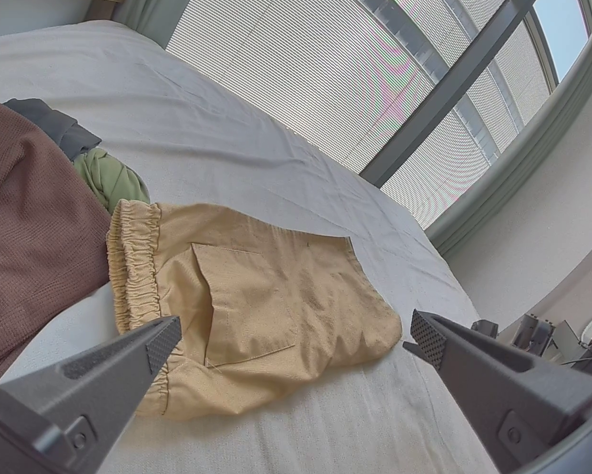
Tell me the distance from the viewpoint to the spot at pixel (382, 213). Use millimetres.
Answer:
About 1056 millimetres from the camera.
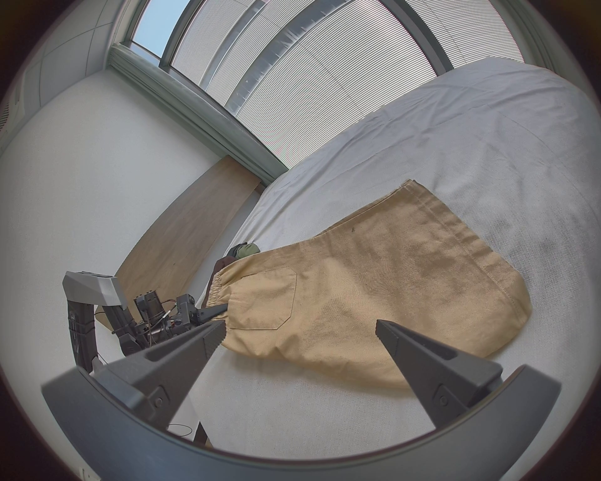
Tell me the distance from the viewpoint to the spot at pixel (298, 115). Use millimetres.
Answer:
About 986 millimetres from the camera.
